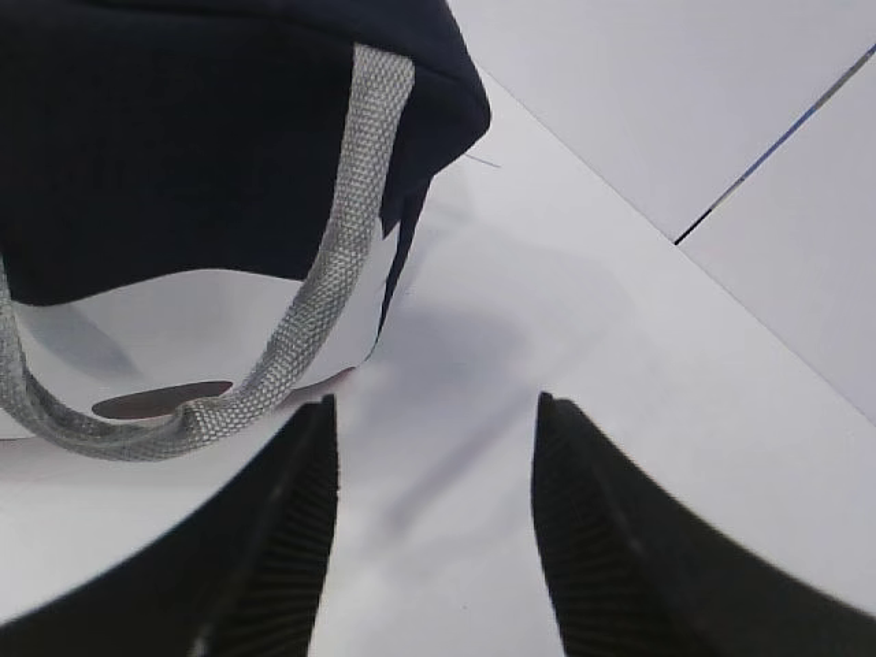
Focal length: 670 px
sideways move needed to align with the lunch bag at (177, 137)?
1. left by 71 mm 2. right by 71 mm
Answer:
1
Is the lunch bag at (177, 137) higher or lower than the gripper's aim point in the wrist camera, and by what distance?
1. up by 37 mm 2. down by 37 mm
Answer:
1
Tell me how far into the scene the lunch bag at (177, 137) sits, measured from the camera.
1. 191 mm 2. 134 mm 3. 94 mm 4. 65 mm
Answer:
1
